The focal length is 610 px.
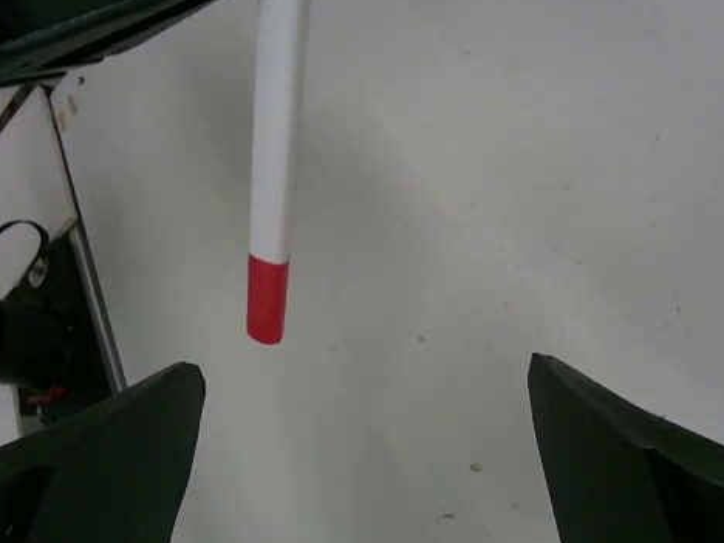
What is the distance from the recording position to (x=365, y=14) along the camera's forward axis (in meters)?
0.397

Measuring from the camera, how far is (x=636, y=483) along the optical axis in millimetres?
85

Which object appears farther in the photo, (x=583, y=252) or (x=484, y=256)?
(x=484, y=256)

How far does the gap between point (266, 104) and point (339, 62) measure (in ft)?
0.839

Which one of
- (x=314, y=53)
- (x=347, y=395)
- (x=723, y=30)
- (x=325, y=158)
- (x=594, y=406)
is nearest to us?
(x=594, y=406)

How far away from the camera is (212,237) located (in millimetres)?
428

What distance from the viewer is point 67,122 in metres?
0.587

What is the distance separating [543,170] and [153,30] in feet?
0.635

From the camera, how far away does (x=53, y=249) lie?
21.02 inches

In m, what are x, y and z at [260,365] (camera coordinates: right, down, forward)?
(-0.061, 0.058, 0.373)

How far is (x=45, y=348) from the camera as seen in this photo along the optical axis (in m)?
0.451

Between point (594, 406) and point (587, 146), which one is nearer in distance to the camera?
point (594, 406)

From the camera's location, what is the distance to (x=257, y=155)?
0.169 metres

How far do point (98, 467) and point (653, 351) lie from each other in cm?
22.5

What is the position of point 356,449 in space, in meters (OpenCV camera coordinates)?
(-0.003, 0.094, 0.321)

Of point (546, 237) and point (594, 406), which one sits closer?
point (594, 406)

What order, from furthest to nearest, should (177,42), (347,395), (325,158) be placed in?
(177,42) → (325,158) → (347,395)

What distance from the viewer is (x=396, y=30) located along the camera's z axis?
0.379 meters

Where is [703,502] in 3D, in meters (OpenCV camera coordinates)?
(0.039, 0.026, 0.067)

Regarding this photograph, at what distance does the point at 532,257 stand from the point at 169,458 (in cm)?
21.0

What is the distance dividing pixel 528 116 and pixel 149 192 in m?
0.304

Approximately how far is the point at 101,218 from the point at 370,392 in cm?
30.8

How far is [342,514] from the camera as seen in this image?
316 mm
